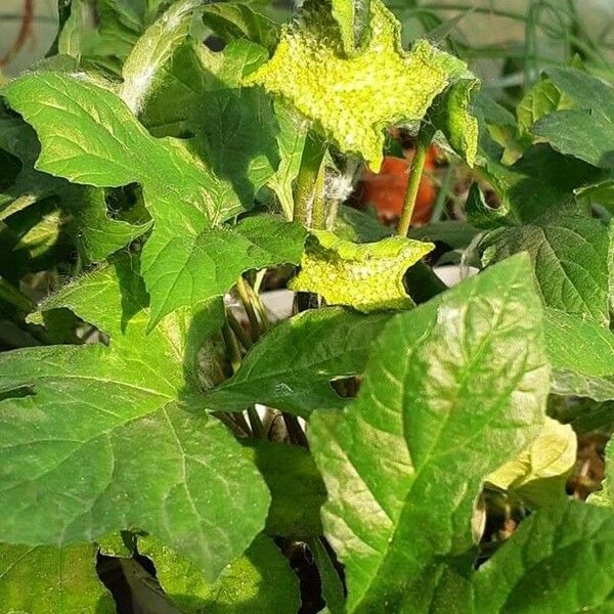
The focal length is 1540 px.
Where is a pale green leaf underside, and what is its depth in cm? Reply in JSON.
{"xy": [429, 434], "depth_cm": 66.7}
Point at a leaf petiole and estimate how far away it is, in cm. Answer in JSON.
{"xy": [414, 177], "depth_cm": 83.2}
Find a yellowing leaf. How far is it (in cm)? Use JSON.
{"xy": [359, 270], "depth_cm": 75.9}
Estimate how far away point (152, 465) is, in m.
0.693
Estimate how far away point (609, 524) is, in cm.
65.2
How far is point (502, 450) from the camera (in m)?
0.668
